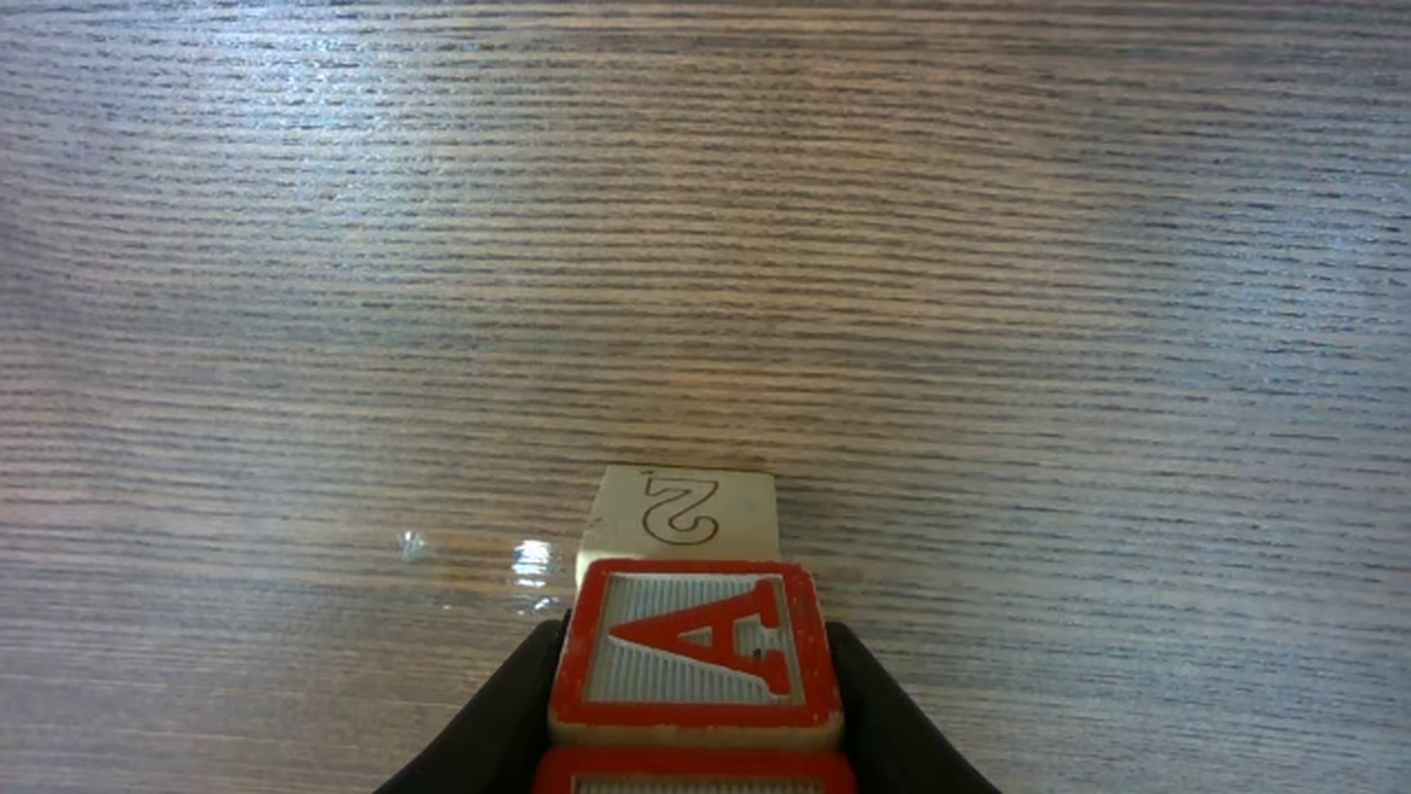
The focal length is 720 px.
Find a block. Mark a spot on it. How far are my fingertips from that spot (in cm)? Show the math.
Where the fingertips would meet: at (697, 657), depth ≈ 9.5 cm
Block: at (693, 662), depth ≈ 7.7 cm
Forward = object depth - fingertip depth = 7.7 - 9.5 = -1.8 cm
Right of the fingertips ≈ 0.0 cm
Down from the fingertips ≈ -0.6 cm
Total distance = √(forward² + right² + down²) = √((-1.8)² + 0.0² + (-0.6)²) = 1.9 cm
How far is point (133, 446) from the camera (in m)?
0.136
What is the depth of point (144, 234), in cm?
12.1
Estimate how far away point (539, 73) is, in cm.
10.9
